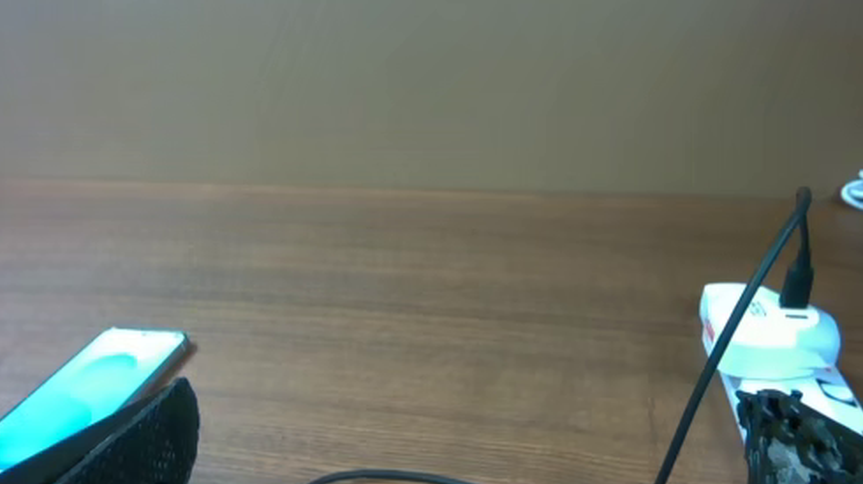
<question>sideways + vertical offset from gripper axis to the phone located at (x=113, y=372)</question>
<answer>left 24.0cm, then down 18.5cm</answer>
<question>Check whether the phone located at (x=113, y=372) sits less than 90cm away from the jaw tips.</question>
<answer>yes</answer>
